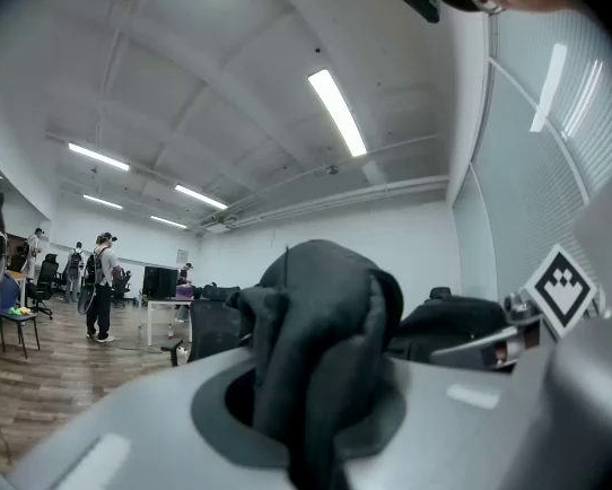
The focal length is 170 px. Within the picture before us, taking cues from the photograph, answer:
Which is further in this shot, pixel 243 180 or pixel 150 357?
pixel 243 180

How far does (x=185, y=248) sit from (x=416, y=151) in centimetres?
802.0

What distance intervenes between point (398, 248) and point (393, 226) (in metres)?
0.440

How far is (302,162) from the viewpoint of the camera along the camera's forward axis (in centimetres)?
356.4

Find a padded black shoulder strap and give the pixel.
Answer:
(318, 330)

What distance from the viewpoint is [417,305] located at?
2.538 m

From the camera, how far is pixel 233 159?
3491mm

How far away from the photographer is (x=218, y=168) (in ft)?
11.379

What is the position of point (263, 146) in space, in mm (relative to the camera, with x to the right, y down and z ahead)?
(-841, -2073, 3211)

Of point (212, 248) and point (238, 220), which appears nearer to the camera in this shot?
point (238, 220)

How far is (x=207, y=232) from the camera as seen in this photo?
21.775ft

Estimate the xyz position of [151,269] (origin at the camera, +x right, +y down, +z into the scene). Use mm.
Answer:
(-2522, 378, 2133)

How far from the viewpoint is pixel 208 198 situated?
3.399 meters

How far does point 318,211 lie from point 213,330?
3.373 metres

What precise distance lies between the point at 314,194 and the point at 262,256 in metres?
2.139

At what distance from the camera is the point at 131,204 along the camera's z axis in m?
4.047

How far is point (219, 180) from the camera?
410.6cm
